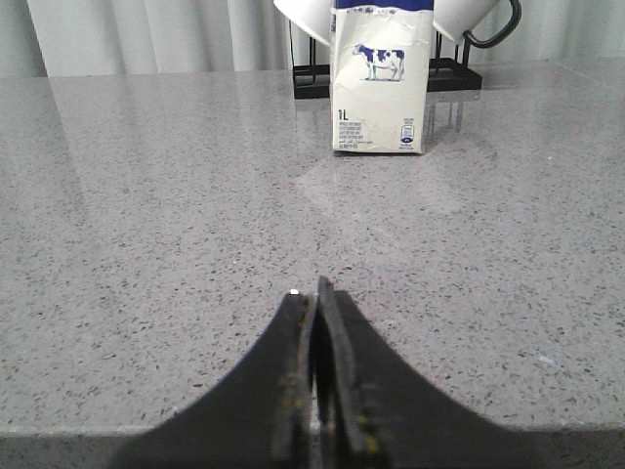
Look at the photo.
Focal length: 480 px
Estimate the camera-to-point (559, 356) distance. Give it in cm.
19.5cm
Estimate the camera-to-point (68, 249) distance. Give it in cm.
28.3cm
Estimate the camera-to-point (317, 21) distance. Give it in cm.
50.1cm
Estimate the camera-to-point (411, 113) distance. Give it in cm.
37.4cm
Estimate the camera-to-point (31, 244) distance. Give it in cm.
29.0cm
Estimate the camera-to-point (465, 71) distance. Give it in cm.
61.3cm
